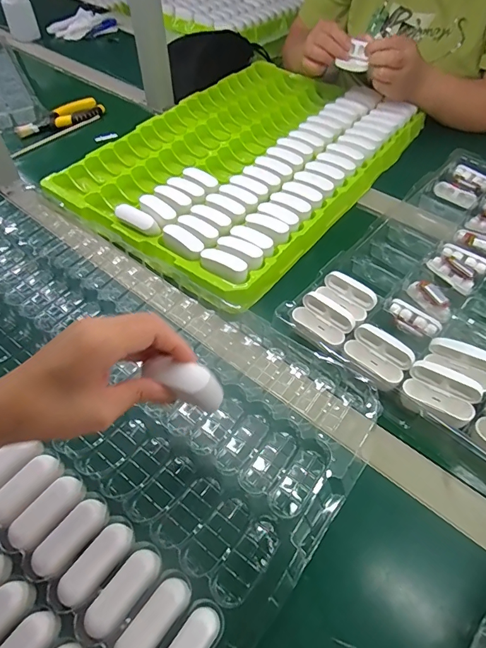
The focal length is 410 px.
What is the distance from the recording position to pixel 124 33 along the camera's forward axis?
41.32 inches

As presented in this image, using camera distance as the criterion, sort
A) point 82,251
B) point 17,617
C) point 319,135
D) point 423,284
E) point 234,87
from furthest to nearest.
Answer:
1. point 234,87
2. point 319,135
3. point 82,251
4. point 423,284
5. point 17,617

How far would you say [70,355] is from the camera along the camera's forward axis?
0.249 metres

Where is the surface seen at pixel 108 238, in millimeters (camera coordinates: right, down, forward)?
(-180, -114, 543)

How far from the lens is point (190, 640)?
11.19 inches

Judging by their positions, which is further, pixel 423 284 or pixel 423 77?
pixel 423 77

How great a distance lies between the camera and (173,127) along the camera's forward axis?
75.4 cm

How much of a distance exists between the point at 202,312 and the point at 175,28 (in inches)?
36.22

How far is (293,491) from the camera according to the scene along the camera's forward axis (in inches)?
14.43

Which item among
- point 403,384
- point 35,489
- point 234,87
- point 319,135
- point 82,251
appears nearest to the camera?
point 35,489

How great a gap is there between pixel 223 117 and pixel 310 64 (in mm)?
174

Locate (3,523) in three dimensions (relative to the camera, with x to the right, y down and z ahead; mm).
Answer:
(-197, 164, 334)

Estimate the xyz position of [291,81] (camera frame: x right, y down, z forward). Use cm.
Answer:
(10.0, -49.8, 83.5)

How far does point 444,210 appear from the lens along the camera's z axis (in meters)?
0.605

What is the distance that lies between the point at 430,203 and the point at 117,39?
0.927m

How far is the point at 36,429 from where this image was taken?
0.249 metres

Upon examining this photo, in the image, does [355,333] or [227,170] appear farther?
[227,170]

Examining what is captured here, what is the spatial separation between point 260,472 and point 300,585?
0.094 metres

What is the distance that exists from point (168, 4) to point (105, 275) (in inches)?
37.24

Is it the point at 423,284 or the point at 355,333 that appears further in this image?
the point at 423,284

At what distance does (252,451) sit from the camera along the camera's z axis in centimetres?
38.6

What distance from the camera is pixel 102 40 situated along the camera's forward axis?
1.044m

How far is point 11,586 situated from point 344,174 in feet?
2.018
